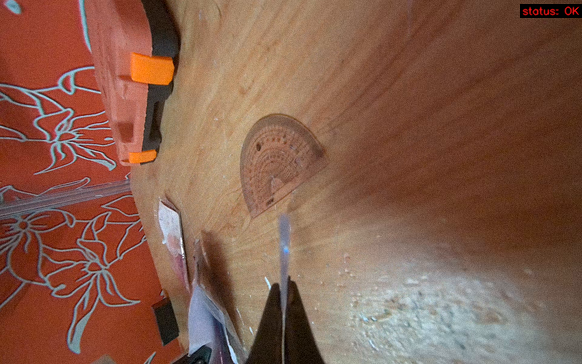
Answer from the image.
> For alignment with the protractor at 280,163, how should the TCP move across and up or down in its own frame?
Shift it 0.004 m left and 0.031 m up.
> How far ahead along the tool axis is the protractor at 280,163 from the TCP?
0.072 m more.
